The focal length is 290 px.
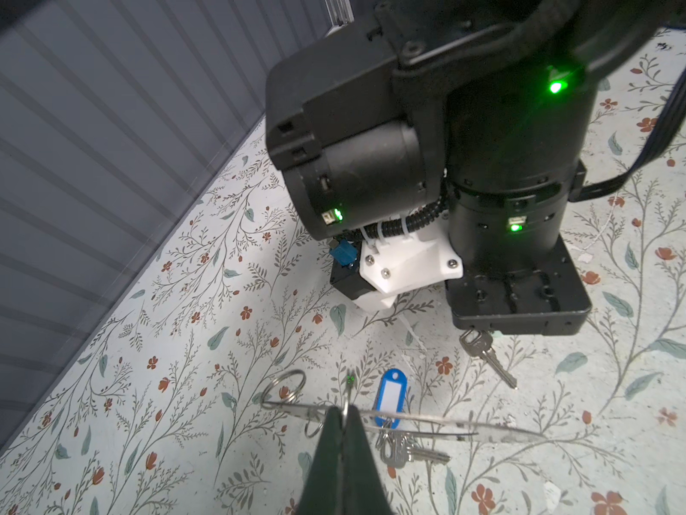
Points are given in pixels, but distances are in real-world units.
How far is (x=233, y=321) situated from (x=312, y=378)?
0.436 feet

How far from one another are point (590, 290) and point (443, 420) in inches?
6.34

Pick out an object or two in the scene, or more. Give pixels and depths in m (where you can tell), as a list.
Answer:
- blue-tagged key (393,398): 0.257 m
- small split ring (284,387)

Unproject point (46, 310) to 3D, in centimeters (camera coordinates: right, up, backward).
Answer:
(-43.8, -7.3, -42.3)

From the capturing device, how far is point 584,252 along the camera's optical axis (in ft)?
0.85

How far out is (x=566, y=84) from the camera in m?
0.09

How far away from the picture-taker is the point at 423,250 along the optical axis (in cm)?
18.2

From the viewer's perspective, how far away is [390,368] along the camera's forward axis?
0.27 meters

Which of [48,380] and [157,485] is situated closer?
[157,485]

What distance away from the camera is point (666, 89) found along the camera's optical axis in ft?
1.01

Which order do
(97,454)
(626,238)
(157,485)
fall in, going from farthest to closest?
(97,454) → (157,485) → (626,238)

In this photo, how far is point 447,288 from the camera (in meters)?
0.17

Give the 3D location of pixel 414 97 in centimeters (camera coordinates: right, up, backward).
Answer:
(2.3, 4.8, -9.2)

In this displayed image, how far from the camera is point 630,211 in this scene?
264mm

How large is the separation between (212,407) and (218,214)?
11.00 inches

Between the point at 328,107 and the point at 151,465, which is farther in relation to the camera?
the point at 151,465

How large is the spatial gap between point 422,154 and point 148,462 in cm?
39.8

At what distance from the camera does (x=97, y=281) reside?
1.526ft
